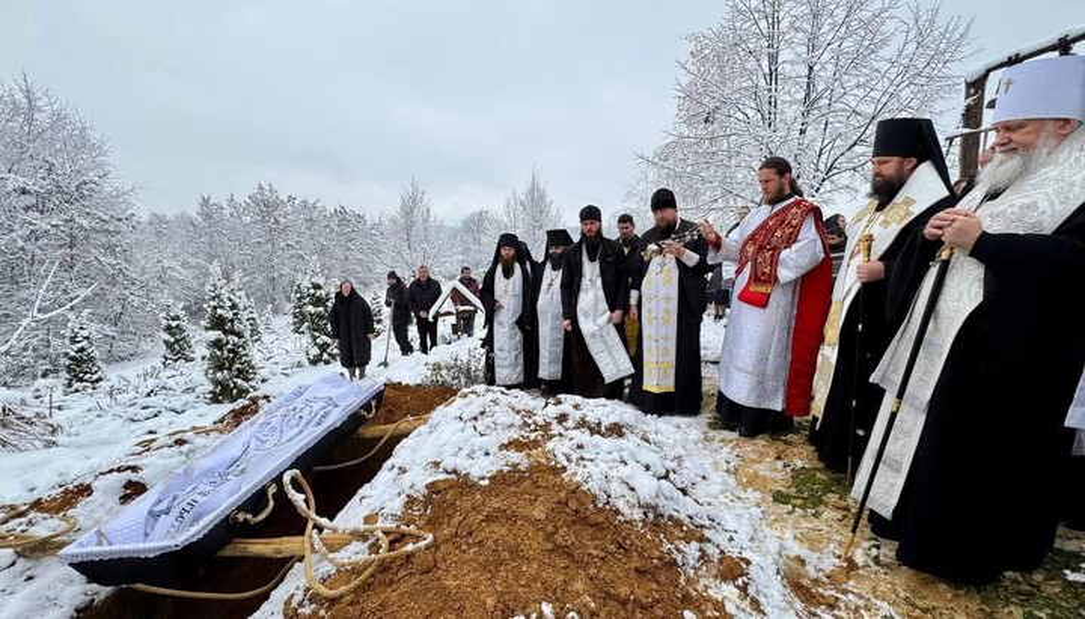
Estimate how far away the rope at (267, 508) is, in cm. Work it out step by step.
Edges: (231, 520), (277, 485)
Real size ≈ 32.1 cm
Apparent size = √((277 − 231)² + (520 − 485)²) = 58 px
Focal length ≈ 480 px
Distance from the camera = focal length × real size ÷ apparent size = 480 × 32.1 ÷ 58 = 265.7 cm
